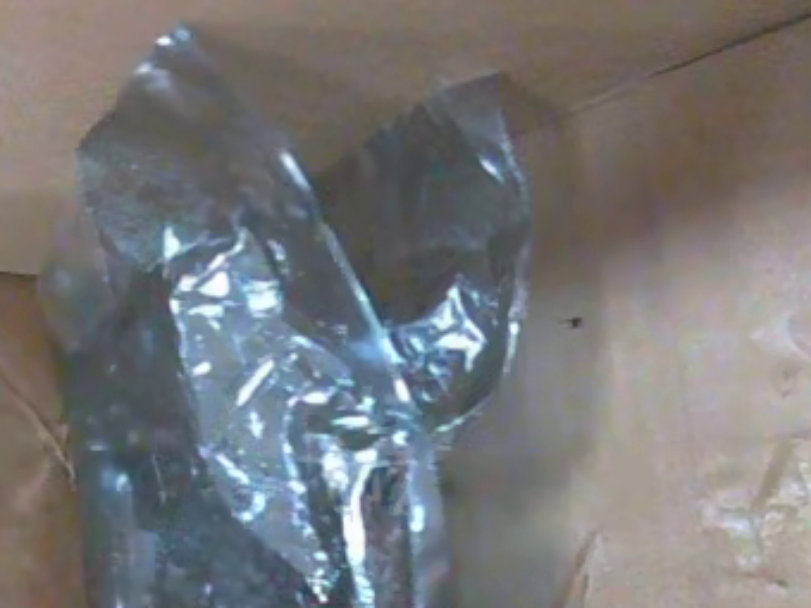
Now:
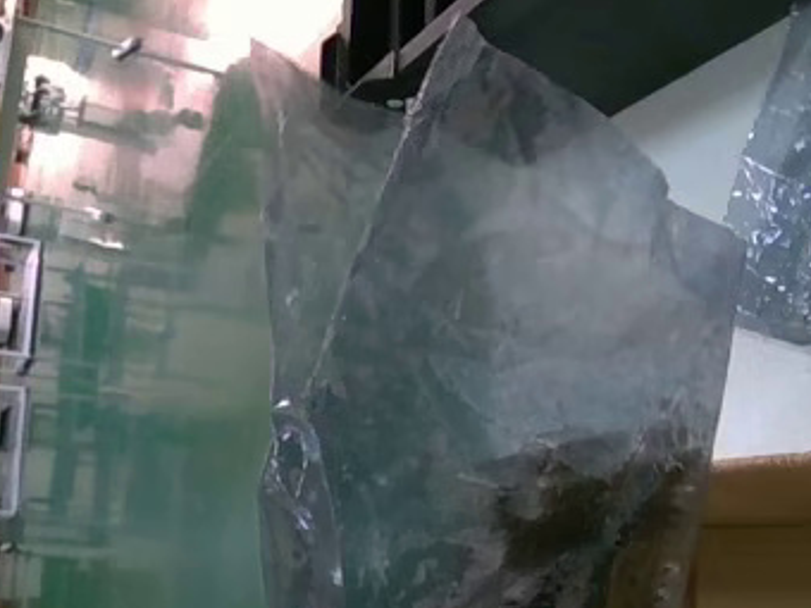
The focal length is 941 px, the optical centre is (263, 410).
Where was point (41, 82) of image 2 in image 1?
out of view
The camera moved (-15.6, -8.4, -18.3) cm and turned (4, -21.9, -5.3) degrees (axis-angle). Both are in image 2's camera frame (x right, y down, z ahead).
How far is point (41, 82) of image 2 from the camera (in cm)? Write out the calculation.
In image 1: out of view, so can't triangulate
Depth: about 701.5 cm
